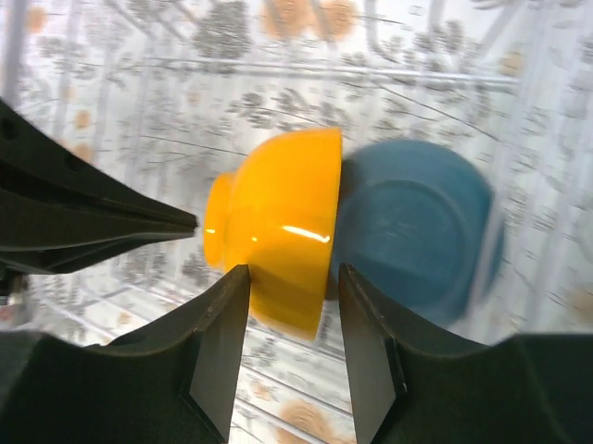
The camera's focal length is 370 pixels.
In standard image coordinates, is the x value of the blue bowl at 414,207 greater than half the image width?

Yes

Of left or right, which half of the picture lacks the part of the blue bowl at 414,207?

Left

